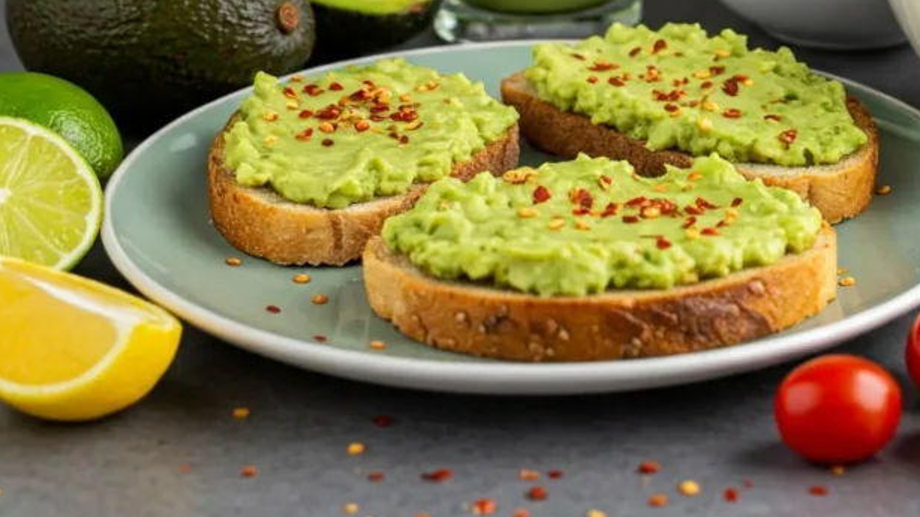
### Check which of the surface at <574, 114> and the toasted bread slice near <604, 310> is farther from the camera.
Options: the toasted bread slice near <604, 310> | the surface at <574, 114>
the surface at <574, 114>

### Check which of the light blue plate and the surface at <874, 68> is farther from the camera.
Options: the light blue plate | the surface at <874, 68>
the surface at <874, 68>

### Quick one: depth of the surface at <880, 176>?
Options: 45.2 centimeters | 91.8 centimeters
91.8 centimeters

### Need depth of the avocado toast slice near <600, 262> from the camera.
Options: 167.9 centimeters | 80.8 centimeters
80.8 centimeters

